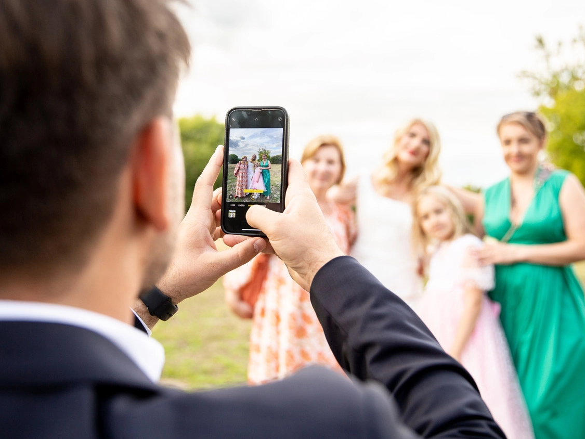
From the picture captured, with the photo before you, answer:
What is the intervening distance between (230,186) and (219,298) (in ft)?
33.3

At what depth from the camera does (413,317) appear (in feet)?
3.45

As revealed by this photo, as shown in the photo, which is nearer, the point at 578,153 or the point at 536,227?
the point at 536,227

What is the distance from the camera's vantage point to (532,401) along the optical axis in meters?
3.79

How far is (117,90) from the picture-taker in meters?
0.70

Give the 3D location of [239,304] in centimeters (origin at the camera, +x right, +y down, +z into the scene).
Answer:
(-41, 66, 418)

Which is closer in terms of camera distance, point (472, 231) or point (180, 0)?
point (180, 0)

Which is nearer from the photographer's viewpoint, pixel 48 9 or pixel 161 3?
pixel 48 9

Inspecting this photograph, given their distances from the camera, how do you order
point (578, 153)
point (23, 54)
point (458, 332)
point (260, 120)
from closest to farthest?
point (23, 54), point (260, 120), point (458, 332), point (578, 153)

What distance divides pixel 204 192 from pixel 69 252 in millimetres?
986

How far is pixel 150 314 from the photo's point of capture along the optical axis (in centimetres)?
144

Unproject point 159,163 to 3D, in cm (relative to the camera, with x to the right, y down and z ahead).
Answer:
(-19, -8, 77)

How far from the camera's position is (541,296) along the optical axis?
12.8ft

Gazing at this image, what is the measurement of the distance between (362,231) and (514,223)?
1135 millimetres

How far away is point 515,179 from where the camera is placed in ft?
13.8

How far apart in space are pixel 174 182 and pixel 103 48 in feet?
0.83

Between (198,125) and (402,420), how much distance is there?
152ft

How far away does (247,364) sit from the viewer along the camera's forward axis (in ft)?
21.8

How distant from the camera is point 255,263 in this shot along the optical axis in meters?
4.03

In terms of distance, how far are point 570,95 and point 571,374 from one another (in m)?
27.8

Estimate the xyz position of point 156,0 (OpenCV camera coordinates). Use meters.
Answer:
(-0.19, -0.31, 0.76)

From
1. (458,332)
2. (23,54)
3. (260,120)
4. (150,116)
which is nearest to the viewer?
(23,54)

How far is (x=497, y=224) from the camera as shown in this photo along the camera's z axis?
4128 millimetres
